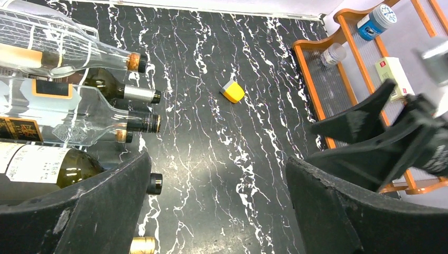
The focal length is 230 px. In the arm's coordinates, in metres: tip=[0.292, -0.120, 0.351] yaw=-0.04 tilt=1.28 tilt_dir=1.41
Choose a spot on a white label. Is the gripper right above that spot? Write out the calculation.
White label: pixel (35, 165)
Going straight down, the gripper lands at: (163, 188)
Error right in the image ≈ -0.144 m
Error up in the image ≈ 0.014 m
Image right, in the arm's axes = (cos(yaw), sin(yaw)) = (cos(-0.04), sin(-0.04)) = (0.999, -0.040)
Image up, in the arm's axes = (-sin(yaw), cos(yaw)) = (0.040, 0.999)
Move = error right * image right + error up * image up = -0.144 * (0.999, -0.040) + 0.014 * (0.040, 0.999) = (-0.143, 0.020) m
Goal = tip + move = (0.292, -0.120) + (-0.143, 0.020) = (0.149, -0.100) m
Distance to move = sqrt((-0.143)^2 + 0.020^2) = 0.144 m
Lined up (within 0.02 m)? 0.144 >= 0.02, so no
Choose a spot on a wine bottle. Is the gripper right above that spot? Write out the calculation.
Wine bottle: pixel (48, 48)
Going straight down, the gripper lands at: (163, 188)
Error right in the image ≈ -0.186 m
Error up in the image ≈ 0.197 m
Image right, in the arm's axes = (cos(yaw), sin(yaw)) = (cos(-0.04), sin(-0.04)) = (0.999, -0.040)
Image up, in the arm's axes = (-sin(yaw), cos(yaw)) = (0.040, 0.999)
Move = error right * image right + error up * image up = -0.186 * (0.999, -0.040) + 0.197 * (0.040, 0.999) = (-0.178, 0.204) m
Goal = tip + move = (0.292, -0.120) + (-0.178, 0.204) = (0.114, 0.084) m
Distance to move = sqrt((-0.178)^2 + 0.204^2) = 0.271 m
Lined up (within 0.02 m)? 0.271 >= 0.02, so no
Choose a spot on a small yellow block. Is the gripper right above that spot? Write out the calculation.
Small yellow block: pixel (232, 91)
Going straight down, the gripper lands at: (163, 188)
Error right in the image ≈ 0.167 m
Error up in the image ≈ 0.259 m
Image right, in the arm's axes = (cos(yaw), sin(yaw)) = (cos(-0.04), sin(-0.04)) = (0.999, -0.040)
Image up, in the arm's axes = (-sin(yaw), cos(yaw)) = (0.040, 0.999)
Move = error right * image right + error up * image up = 0.167 * (0.999, -0.040) + 0.259 * (0.040, 0.999) = (0.177, 0.252) m
Goal = tip + move = (0.292, -0.120) + (0.177, 0.252) = (0.469, 0.132) m
Distance to move = sqrt(0.177^2 + 0.252^2) = 0.308 m
Lined up (within 0.02 m)? 0.308 >= 0.02, so no
